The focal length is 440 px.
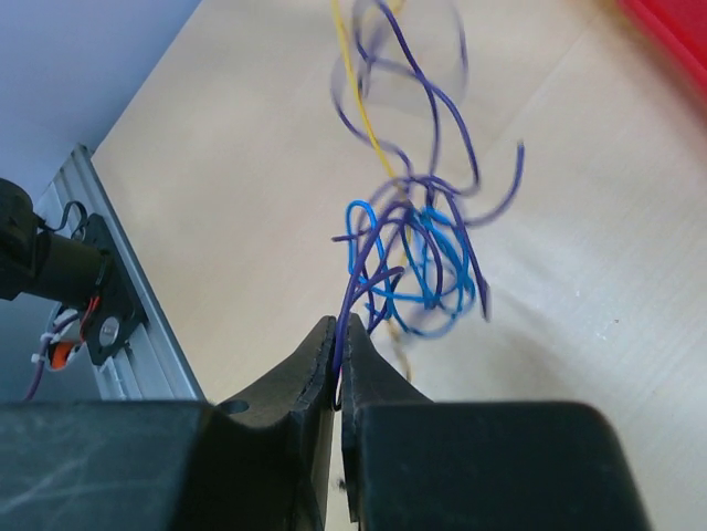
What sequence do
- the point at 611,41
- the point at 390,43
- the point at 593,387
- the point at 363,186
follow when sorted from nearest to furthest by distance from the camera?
1. the point at 593,387
2. the point at 611,41
3. the point at 363,186
4. the point at 390,43

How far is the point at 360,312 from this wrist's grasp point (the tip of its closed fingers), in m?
0.115

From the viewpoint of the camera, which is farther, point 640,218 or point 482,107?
point 482,107

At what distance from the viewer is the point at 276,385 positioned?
8.7 cm

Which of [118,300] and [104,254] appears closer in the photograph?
[118,300]

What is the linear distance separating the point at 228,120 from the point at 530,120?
293 mm

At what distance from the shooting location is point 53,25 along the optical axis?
54.2 centimetres

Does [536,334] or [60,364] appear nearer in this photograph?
[536,334]

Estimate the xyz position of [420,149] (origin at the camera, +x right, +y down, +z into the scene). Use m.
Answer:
(0.042, -0.077, 0.281)

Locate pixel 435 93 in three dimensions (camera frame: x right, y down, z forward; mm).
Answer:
(53, -117, 290)

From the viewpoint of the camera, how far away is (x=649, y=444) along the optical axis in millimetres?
169

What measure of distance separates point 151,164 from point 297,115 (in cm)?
21.2

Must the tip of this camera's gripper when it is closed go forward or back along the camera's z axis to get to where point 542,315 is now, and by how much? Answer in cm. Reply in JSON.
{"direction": "forward", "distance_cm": 5.8}

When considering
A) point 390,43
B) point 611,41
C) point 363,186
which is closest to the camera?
point 611,41

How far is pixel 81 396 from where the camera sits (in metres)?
0.398

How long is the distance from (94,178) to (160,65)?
17.0cm

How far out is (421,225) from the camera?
0.251 metres

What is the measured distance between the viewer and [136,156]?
51.1 centimetres

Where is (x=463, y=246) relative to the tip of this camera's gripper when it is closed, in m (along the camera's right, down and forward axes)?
(0.064, -0.032, 0.090)

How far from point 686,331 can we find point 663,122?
101 mm

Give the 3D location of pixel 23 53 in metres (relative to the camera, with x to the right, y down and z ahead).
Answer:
(-0.417, -0.270, 0.542)

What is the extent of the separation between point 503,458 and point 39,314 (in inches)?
24.74

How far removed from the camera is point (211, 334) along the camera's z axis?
1.091ft

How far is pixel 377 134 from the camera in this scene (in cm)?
30.7

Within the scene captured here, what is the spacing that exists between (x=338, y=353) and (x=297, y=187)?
245 millimetres

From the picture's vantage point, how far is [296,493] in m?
0.061

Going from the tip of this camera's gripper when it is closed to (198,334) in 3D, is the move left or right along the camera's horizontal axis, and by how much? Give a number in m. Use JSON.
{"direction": "left", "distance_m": 0.118}
